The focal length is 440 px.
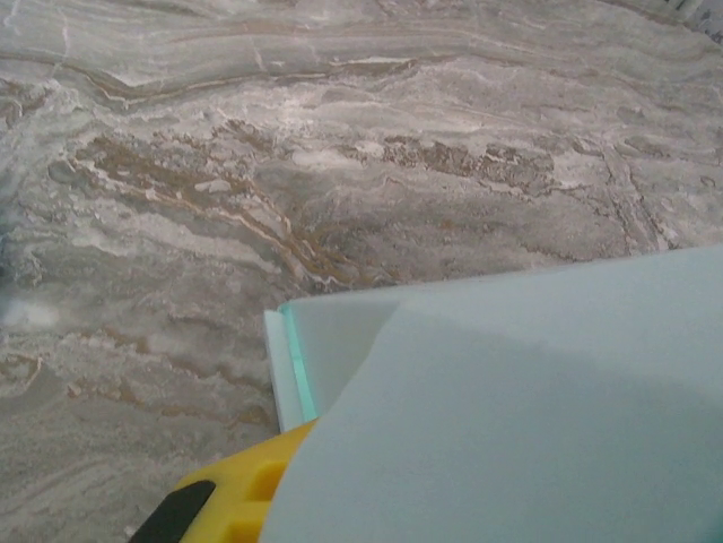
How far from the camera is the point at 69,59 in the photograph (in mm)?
242

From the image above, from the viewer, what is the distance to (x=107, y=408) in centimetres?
15.5

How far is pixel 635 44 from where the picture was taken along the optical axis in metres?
0.442

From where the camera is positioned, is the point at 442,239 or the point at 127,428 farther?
the point at 442,239

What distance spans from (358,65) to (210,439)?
0.837ft

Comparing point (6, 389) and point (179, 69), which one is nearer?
point (6, 389)

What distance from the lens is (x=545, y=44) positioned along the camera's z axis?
0.393 m

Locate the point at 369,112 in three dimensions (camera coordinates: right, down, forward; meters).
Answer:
(0.002, -0.101, 0.280)

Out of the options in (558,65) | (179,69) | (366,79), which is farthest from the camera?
(558,65)

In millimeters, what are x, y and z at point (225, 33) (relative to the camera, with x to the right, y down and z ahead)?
(-93, -156, 288)

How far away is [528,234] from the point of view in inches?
10.03

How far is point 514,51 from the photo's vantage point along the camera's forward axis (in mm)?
371

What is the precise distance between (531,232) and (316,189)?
0.125 m

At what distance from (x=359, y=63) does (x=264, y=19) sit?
74mm

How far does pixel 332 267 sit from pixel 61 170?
0.133 m

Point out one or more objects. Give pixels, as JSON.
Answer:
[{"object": "box", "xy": [507, 419]}]

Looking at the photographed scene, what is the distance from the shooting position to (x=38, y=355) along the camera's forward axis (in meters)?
0.159

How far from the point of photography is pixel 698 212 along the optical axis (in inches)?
12.17
